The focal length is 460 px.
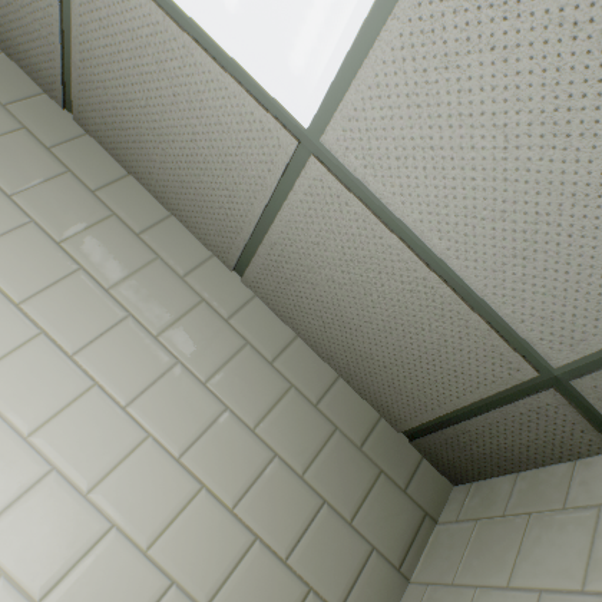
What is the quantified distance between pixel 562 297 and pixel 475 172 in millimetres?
396

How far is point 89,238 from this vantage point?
1832mm

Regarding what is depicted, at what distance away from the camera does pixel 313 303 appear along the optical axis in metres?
1.78

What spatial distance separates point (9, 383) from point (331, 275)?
1.08 m

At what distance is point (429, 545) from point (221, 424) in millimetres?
932

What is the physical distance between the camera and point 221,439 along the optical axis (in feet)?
5.47

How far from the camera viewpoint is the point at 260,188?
1.59m

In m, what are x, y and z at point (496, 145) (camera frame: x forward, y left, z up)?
(1.02, -0.45, 0.36)

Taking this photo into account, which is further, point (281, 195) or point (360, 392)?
point (360, 392)

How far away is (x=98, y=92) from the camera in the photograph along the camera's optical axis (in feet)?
6.01

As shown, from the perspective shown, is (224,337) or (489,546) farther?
(224,337)

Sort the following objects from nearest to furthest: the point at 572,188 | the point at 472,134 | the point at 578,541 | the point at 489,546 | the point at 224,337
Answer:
the point at 572,188 → the point at 472,134 → the point at 578,541 → the point at 489,546 → the point at 224,337

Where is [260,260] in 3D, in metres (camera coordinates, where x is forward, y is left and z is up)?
(1.83, 0.15, 0.16)

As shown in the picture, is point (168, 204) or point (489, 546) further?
point (168, 204)

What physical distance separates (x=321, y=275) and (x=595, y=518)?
1.10 metres

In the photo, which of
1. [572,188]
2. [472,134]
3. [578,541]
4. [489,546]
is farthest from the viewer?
[489,546]

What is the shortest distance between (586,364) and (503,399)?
326 millimetres

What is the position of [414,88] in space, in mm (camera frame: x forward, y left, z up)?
(1066, -272, 504)

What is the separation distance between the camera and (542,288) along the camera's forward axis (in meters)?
1.15

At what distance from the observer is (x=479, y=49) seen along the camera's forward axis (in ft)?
3.07

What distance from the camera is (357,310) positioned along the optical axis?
165 centimetres

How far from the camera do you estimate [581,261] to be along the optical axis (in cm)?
105

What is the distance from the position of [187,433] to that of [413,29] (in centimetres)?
139
